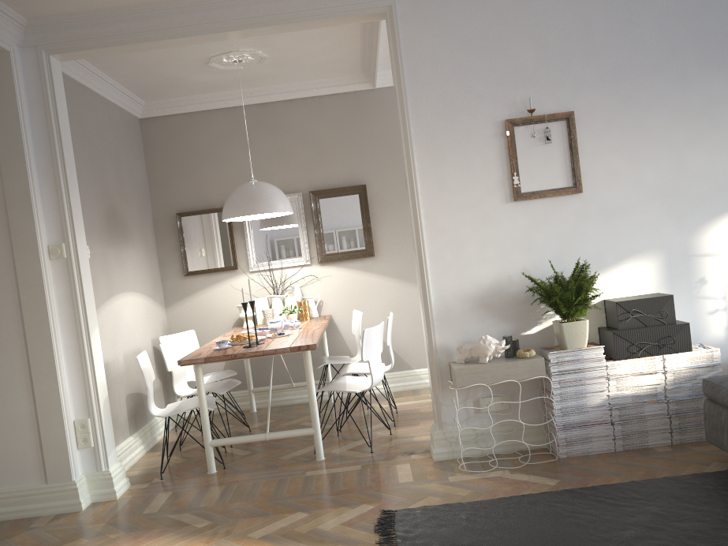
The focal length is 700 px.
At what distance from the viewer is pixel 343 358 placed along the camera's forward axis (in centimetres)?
588

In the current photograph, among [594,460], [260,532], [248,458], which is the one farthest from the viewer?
[248,458]

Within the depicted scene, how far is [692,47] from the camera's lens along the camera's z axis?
404cm

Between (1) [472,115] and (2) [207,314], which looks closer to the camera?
(1) [472,115]

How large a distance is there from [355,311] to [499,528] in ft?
10.2

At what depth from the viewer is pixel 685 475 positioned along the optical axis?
3368 millimetres

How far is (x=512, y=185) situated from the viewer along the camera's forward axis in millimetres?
4060

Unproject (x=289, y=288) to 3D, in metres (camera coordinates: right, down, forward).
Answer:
(-0.66, 0.14, 6.20)

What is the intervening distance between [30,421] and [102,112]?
95.1 inches

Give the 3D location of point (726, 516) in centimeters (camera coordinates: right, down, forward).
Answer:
(148, 100, 286)

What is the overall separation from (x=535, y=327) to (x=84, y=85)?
349 centimetres

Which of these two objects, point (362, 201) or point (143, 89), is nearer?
point (143, 89)

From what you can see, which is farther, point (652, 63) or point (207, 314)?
point (207, 314)

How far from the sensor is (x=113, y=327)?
4.88 metres

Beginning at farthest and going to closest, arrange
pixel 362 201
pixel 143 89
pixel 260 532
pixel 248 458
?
pixel 362 201 > pixel 143 89 > pixel 248 458 > pixel 260 532

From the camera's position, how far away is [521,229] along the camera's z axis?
4.07 metres

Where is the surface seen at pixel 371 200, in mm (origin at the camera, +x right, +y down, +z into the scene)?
(62, -636, 6182)

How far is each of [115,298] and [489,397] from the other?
8.99 ft

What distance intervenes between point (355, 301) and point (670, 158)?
2.97 meters

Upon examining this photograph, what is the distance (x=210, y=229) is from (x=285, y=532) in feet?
11.4

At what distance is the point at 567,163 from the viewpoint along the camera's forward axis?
13.3 feet

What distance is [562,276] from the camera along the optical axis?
395cm

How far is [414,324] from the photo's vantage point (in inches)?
245
